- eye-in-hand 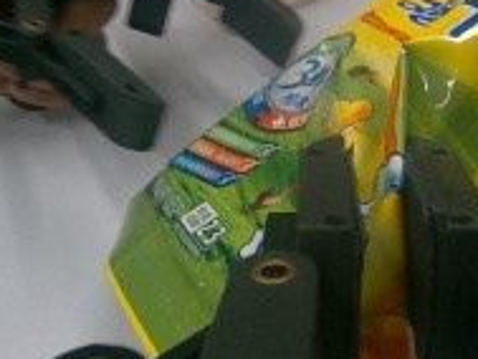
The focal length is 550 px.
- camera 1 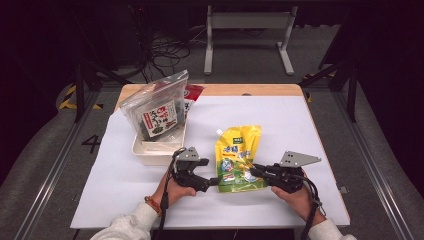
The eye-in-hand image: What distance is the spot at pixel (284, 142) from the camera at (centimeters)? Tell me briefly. 14.2 cm, roughly.
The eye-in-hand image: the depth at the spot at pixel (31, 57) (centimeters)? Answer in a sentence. It's roughly 20.3 cm from the lens.
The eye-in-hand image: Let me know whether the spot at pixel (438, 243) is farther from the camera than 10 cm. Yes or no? no
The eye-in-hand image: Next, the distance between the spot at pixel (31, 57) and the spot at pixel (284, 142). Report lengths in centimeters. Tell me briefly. About 10.9 cm.
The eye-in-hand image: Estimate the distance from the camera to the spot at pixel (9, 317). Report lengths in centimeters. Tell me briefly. Approximately 22.0 cm.
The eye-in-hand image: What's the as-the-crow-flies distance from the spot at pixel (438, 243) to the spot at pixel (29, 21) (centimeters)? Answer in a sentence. They're about 17.4 cm apart.
